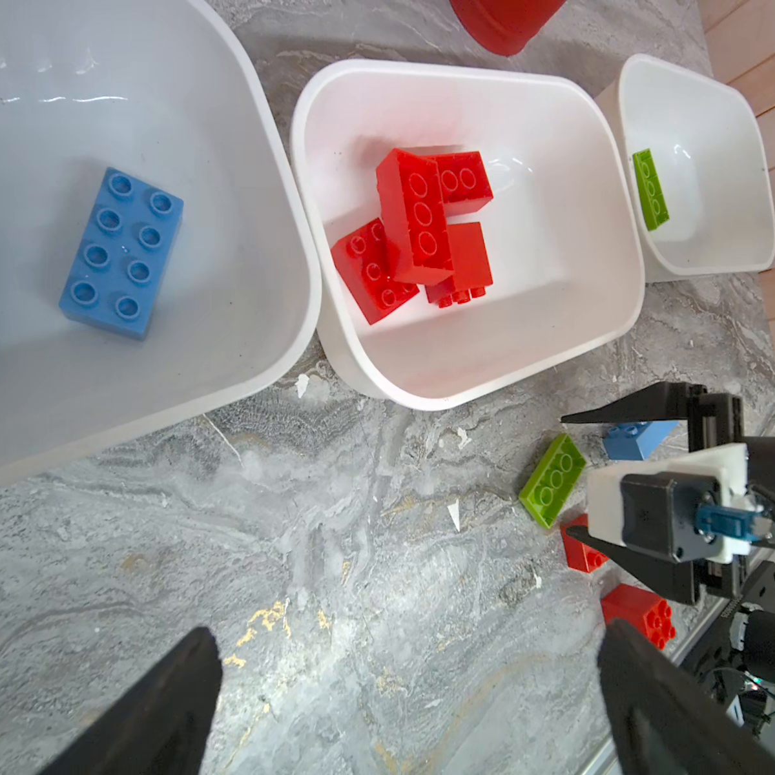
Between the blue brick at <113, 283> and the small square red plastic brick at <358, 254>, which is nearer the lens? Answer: Closer: the blue brick
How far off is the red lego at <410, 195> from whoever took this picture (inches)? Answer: 9.4 inches, roughly.
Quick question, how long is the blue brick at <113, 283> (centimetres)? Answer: Probably 6.4 centimetres.
